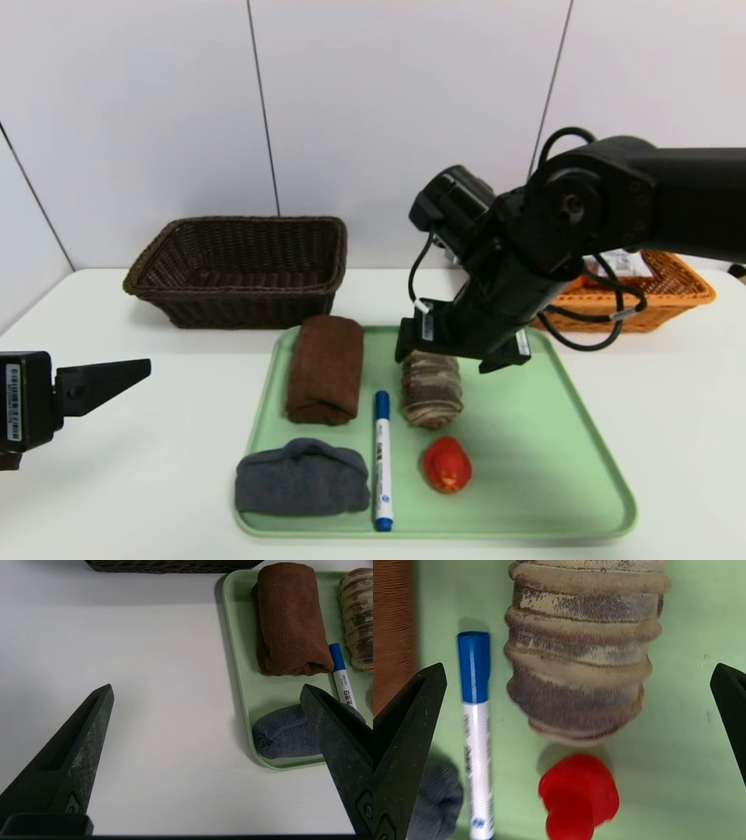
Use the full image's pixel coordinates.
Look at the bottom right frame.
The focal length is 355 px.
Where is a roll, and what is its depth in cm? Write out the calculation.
Position in the image: (584, 619)
Endpoints: (506, 610), (660, 622)
Size in the image = √((660 − 506)² + (622 − 610)²) = 154 px
Real size ≈ 6.6 cm
Distance = focal length × real size ÷ size in the image = 355 × 6.6 ÷ 154 = 15.2 cm
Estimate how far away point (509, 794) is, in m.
0.235
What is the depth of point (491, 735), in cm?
22.3
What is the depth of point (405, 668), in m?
0.190
